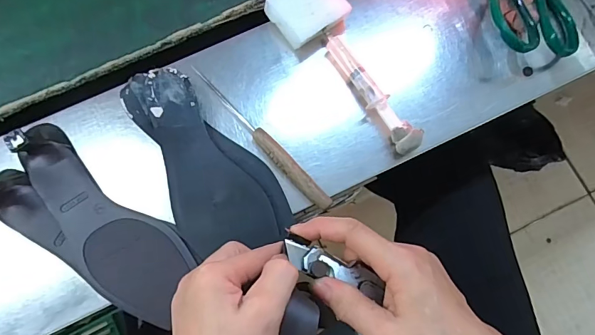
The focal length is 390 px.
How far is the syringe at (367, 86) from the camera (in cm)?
39.4
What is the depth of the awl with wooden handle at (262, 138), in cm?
38.3
